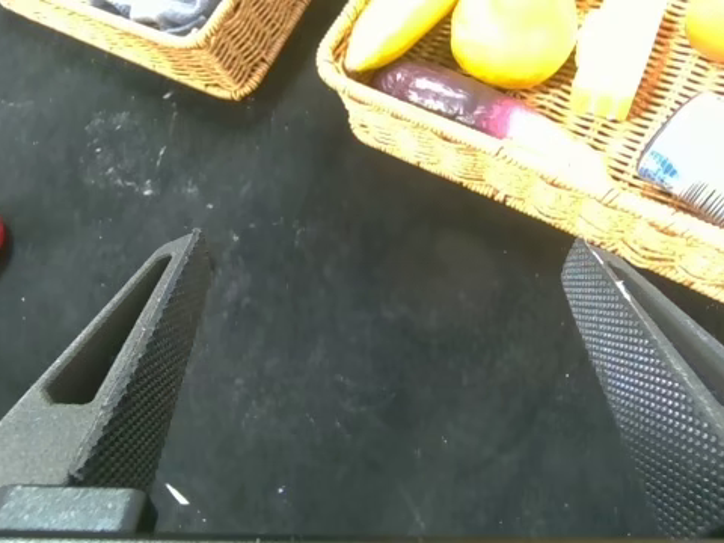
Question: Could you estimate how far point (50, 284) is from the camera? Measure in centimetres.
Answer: ~40.3 centimetres

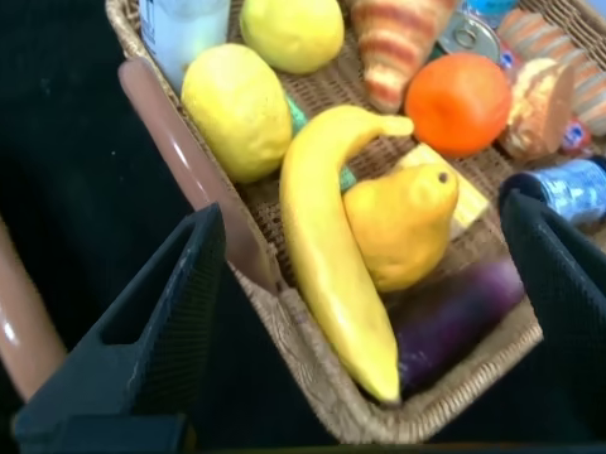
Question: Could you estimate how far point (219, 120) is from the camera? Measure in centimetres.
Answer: ~22.5 centimetres

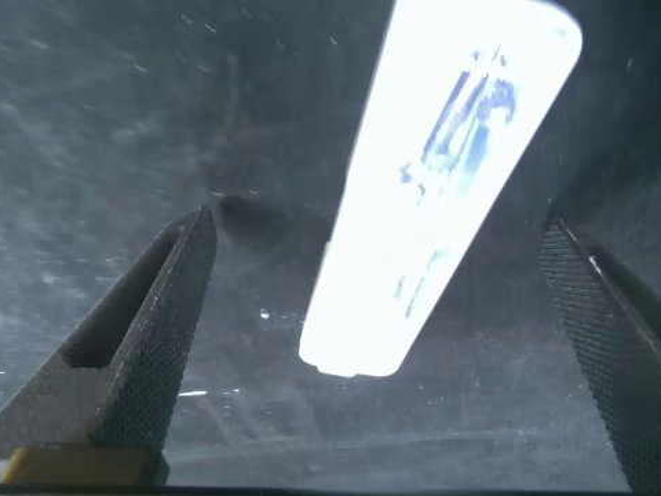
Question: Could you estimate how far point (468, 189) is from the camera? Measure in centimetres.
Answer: ~10.2 centimetres

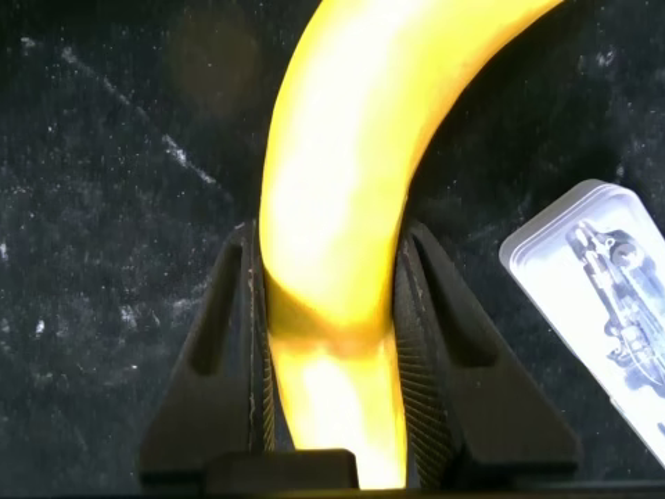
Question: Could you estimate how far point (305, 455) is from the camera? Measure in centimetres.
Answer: ~6.3 centimetres

